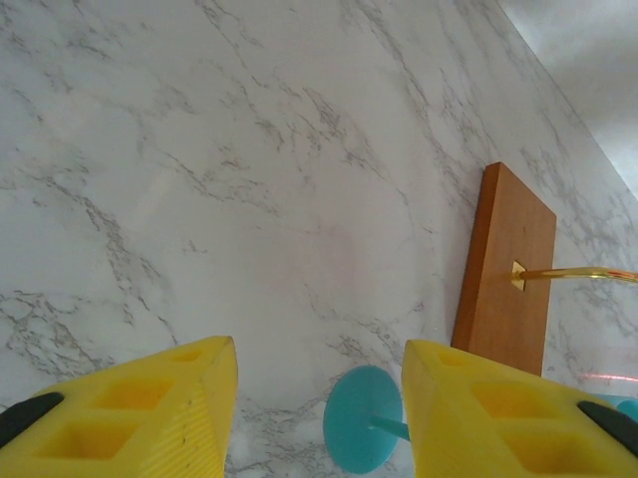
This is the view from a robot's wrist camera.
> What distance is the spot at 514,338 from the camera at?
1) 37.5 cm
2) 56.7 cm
1)
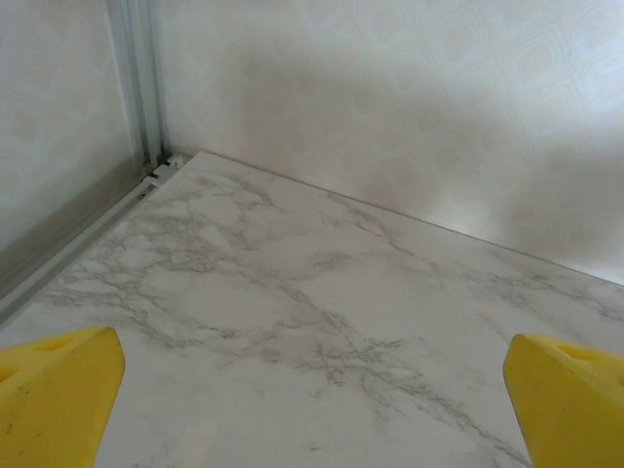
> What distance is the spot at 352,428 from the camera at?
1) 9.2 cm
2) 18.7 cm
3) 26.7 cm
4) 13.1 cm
3)
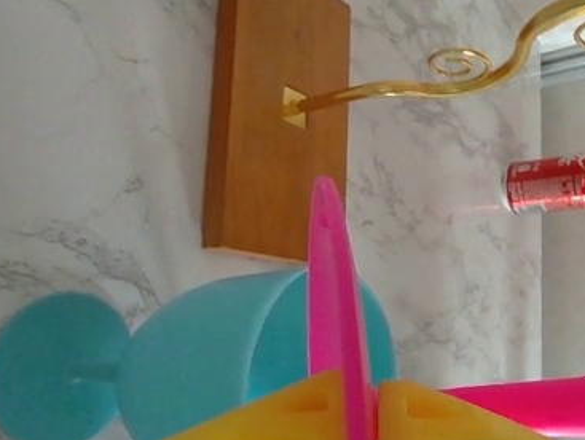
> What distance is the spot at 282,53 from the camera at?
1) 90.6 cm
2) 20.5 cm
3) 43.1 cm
3)
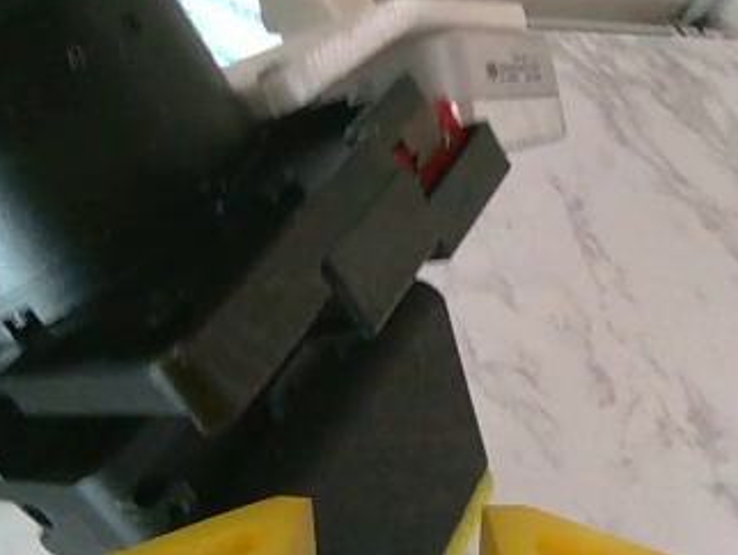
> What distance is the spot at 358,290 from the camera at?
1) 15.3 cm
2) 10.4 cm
2)
